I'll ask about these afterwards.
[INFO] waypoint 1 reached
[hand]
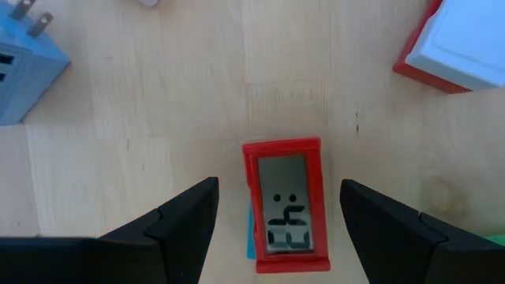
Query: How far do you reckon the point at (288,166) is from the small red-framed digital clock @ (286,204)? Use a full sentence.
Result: In the real scene, the point at (288,166) and the small red-framed digital clock @ (286,204) are separated by 1.8 cm, point to point.
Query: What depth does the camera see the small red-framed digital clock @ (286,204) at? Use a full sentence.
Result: Relative to the camera, the small red-framed digital clock @ (286,204) sits at a depth of 11.8 cm.
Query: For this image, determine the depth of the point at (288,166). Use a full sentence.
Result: The picture puts the point at (288,166) at a depth of 11.6 cm.
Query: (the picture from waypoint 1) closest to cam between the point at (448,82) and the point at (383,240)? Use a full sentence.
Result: Looking at the point at (448,82) and the point at (383,240), what sits nearer the lens is the point at (383,240).
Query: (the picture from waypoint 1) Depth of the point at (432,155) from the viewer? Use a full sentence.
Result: The distance from the camera to the point at (432,155) is 13.9 cm.
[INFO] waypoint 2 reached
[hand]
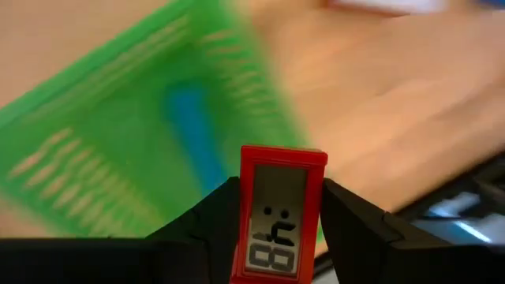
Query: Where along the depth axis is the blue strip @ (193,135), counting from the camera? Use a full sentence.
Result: From the viewpoint of this photo, the blue strip @ (193,135) is 17.2 cm away.
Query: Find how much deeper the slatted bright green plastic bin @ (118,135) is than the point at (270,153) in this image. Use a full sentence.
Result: In this image, the slatted bright green plastic bin @ (118,135) is behind the point at (270,153) by roughly 5.9 cm.
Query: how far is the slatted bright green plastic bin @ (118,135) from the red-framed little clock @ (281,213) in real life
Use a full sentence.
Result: The red-framed little clock @ (281,213) and the slatted bright green plastic bin @ (118,135) sit about 11.5 cm from each other.
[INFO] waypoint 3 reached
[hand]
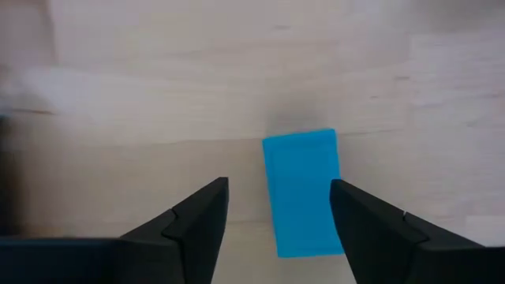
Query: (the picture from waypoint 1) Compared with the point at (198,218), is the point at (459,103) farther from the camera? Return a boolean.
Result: true
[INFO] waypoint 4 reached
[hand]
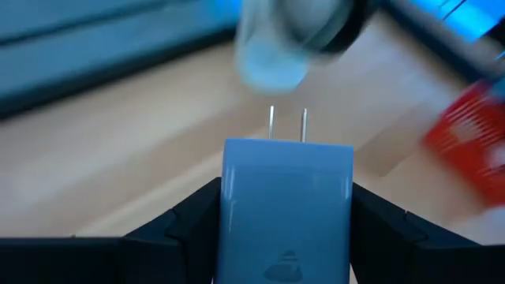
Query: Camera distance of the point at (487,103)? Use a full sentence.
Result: Measured from the camera, the point at (487,103) is 36.6 cm away.
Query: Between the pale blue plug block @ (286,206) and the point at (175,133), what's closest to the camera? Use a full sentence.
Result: Of the two, the pale blue plug block @ (286,206) and the point at (175,133), the one nearest the camera is the pale blue plug block @ (286,206).
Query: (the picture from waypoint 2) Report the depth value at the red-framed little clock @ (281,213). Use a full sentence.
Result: The picture puts the red-framed little clock @ (281,213) at a depth of 10.0 cm.
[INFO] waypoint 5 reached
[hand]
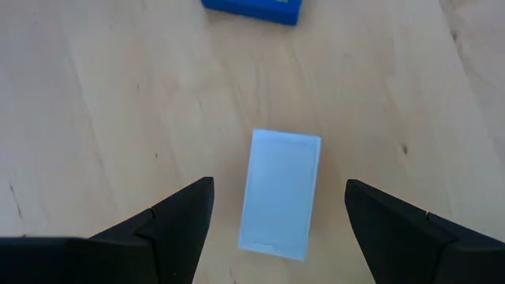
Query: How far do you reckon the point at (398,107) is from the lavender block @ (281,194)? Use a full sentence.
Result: The segment joining the point at (398,107) and the lavender block @ (281,194) has a length of 9.4 cm.
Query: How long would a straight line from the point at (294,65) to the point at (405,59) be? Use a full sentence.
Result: In the real scene, the point at (294,65) and the point at (405,59) are separated by 6.9 cm, point to point.
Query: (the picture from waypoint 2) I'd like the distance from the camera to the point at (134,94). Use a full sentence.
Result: Seen from the camera, the point at (134,94) lies at a depth of 15.1 cm.
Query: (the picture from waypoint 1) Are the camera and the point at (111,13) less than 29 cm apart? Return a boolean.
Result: true
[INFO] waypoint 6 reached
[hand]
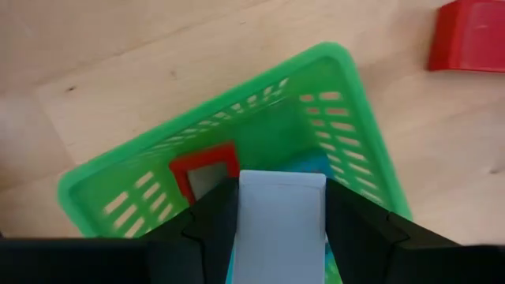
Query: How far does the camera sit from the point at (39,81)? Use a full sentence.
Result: The z-distance from the camera to the point at (39,81) is 13.5 cm.
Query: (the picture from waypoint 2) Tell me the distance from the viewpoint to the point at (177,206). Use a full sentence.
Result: The camera sees the point at (177,206) at a depth of 19.0 cm.
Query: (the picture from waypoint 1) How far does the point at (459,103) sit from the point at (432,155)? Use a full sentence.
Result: The point at (432,155) and the point at (459,103) sit about 3.0 cm from each other.
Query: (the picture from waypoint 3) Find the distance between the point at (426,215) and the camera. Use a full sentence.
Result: From the lens, the point at (426,215) is about 13.8 cm away.
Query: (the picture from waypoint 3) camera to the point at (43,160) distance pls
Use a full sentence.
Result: The point at (43,160) is at a depth of 15.1 cm.
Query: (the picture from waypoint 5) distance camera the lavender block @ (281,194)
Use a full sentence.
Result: Relative to the camera, the lavender block @ (281,194) sits at a depth of 13.0 cm.
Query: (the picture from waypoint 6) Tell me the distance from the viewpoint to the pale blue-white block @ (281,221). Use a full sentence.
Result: Looking through the camera, the pale blue-white block @ (281,221) is about 9.1 cm away.
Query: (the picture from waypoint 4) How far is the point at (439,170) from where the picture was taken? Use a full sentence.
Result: Seen from the camera, the point at (439,170) lies at a depth of 35.5 cm.
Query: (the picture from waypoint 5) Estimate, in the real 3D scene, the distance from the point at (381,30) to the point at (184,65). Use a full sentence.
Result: Between the point at (381,30) and the point at (184,65), the distance is 12.8 cm.
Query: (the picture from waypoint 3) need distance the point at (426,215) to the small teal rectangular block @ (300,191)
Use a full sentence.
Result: The direct distance between the point at (426,215) and the small teal rectangular block @ (300,191) works out to 7.5 cm.
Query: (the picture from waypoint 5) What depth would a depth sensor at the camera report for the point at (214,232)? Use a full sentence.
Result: Along the camera's viewing axis, the point at (214,232) is 16.2 cm out.
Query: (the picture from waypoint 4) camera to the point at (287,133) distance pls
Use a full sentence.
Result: The camera is separated from the point at (287,133) by 33.2 cm.
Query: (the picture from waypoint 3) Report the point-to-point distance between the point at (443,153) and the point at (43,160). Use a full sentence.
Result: The point at (443,153) and the point at (43,160) sit about 22.6 cm from each other.
